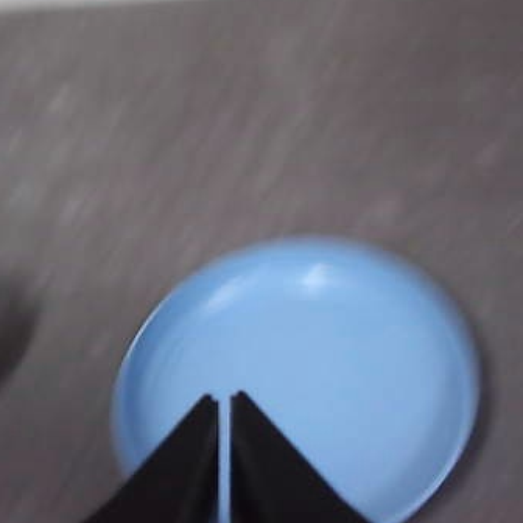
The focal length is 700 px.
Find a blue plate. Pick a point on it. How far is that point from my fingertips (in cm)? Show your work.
Where the fingertips would meet: pixel (226, 416), depth ≈ 12.3 cm
Blue plate: pixel (341, 336), depth ≈ 42.6 cm
Ahead = object depth − fingertip depth = 42.6 − 12.3 = 30.3 cm
Right of the fingertips ≈ 7.2 cm
Down from the fingertips ≈ 2.4 cm
Distance = √(ahead² + right² + down²) = √(30.3² + 7.2² + 2.4²) = 31.2 cm
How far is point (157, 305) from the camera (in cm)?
45.4
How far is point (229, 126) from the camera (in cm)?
60.1
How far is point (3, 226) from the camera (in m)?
0.58
